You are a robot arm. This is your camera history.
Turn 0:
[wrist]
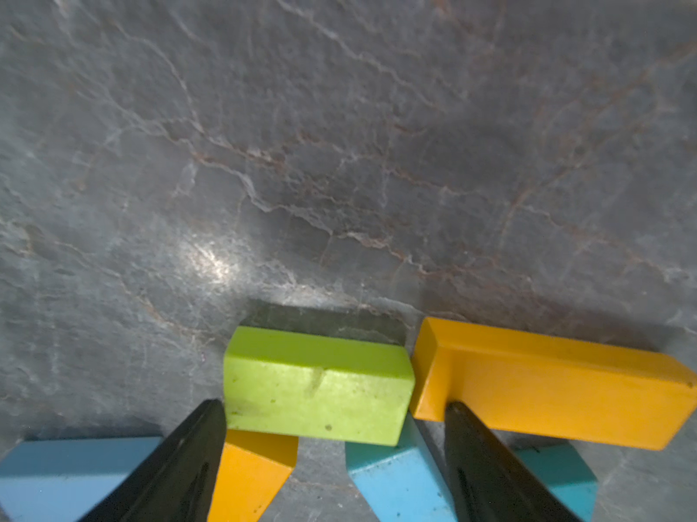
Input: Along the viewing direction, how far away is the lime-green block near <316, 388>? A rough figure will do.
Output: Looks like 9 cm.
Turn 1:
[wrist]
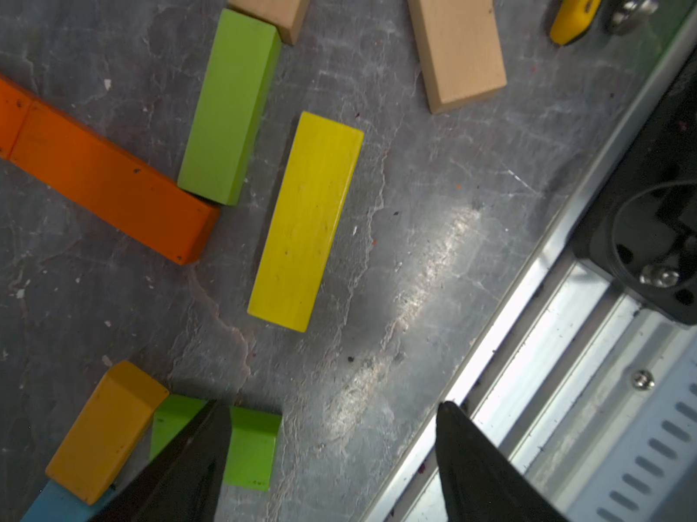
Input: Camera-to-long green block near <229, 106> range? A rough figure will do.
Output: Somewhere near 12 cm.
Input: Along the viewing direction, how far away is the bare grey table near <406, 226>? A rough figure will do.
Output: 14 cm or so.
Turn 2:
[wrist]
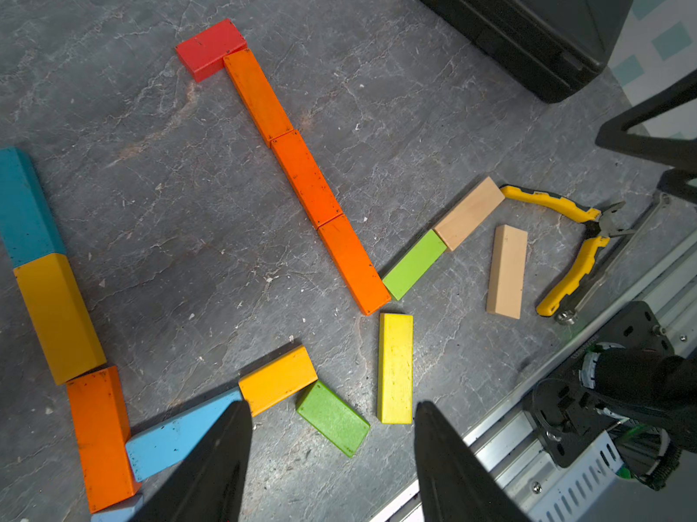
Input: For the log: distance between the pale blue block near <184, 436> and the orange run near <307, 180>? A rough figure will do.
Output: 22 cm or so.
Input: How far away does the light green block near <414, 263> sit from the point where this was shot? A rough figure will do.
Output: Somewhere near 29 cm.
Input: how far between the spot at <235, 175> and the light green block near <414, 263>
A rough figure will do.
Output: Somewhere around 19 cm.
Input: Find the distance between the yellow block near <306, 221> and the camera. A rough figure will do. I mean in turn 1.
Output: Roughly 13 cm.
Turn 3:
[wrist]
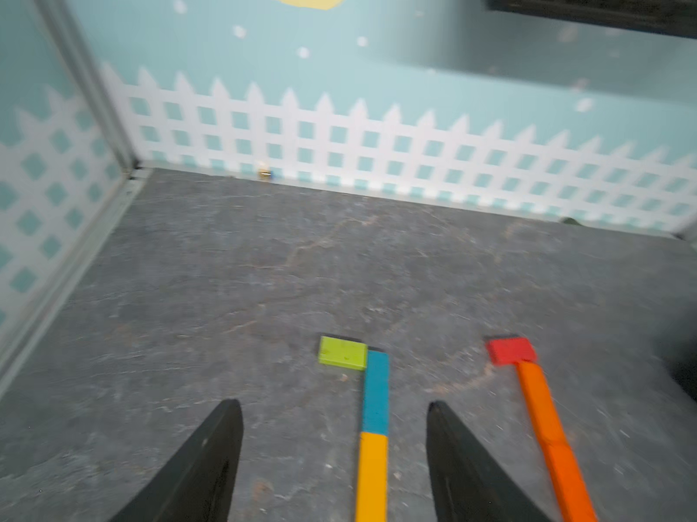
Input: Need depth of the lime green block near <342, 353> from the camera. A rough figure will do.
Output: It's roughly 38 cm from the lens.
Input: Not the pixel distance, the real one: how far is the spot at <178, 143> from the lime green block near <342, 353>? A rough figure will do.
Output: Somewhere around 49 cm.
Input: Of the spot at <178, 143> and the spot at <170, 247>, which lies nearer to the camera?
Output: Going with the spot at <170, 247>.
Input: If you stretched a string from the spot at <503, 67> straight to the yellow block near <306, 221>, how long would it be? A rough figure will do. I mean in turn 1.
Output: My estimate is 10 cm.
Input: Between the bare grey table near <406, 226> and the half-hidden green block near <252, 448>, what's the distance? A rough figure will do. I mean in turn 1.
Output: Around 12 cm, point to point.
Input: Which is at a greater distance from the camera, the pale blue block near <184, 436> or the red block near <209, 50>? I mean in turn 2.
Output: The farther one is the red block.
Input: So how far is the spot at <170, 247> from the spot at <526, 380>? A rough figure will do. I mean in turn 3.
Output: Close to 54 cm.
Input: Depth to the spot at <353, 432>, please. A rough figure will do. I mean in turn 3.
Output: Looks like 35 cm.
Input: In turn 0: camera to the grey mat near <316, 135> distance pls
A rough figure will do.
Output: 8 cm, roughly.
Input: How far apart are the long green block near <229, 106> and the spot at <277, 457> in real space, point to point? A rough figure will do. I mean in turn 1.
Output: Close to 16 cm.
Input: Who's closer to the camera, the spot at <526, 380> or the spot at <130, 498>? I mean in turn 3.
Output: The spot at <130, 498> is closer to the camera.
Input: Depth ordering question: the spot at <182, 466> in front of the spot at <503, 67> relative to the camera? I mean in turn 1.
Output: yep
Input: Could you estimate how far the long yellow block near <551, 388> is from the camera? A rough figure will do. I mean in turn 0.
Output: Somewhere near 10 cm.
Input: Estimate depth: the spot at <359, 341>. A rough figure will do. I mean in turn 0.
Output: Maybe 10 cm.
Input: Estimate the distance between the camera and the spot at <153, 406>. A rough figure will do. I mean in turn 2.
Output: Approximately 23 cm.
